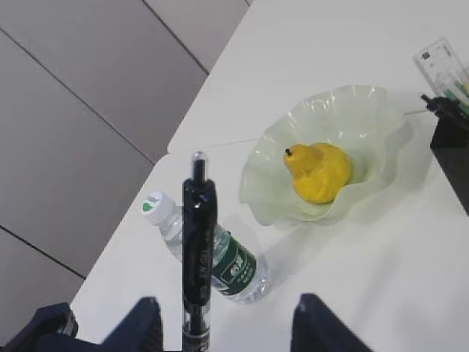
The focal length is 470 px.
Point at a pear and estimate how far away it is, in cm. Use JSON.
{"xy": [317, 173], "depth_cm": 54.5}
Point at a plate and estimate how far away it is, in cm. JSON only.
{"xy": [369, 114], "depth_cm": 58.9}
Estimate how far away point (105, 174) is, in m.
1.246
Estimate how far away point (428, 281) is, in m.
0.436
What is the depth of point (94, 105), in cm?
121.9
